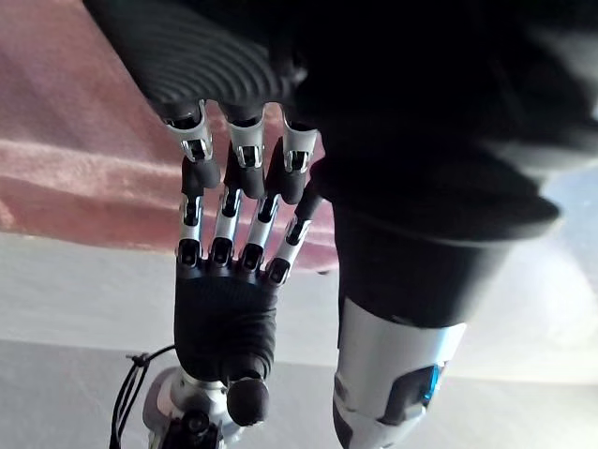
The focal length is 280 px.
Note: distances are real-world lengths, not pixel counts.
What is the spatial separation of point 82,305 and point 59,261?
164mm

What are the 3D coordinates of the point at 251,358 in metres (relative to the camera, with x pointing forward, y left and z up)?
(0.168, 0.028, -0.081)

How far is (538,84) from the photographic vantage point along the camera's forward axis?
2.13 inches

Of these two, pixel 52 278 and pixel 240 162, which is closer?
pixel 240 162

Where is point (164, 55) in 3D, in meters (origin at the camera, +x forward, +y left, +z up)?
(0.066, 0.030, 0.038)

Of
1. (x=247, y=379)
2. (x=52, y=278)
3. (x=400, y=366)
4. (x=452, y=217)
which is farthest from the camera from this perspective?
(x=52, y=278)

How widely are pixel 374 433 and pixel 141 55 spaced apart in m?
0.12

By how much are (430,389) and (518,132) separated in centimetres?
7.5

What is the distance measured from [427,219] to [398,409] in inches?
2.43

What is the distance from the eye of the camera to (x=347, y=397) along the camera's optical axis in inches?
3.57

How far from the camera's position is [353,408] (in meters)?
0.09

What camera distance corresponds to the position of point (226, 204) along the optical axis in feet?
0.59

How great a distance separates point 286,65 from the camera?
68 mm

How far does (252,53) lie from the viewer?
0.07 meters

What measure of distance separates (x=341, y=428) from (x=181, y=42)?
0.423 ft

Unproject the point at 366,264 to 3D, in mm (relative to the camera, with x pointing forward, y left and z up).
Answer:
(73, -18, -11)

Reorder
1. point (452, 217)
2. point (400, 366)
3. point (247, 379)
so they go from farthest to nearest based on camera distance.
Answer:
point (247, 379) > point (400, 366) > point (452, 217)

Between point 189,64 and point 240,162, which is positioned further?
point 240,162

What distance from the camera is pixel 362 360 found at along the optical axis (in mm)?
83

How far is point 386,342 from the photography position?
7.9 centimetres

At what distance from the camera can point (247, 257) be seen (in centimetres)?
18.7

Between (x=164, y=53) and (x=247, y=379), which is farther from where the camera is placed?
(x=247, y=379)

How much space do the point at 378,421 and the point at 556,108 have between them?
0.308 ft
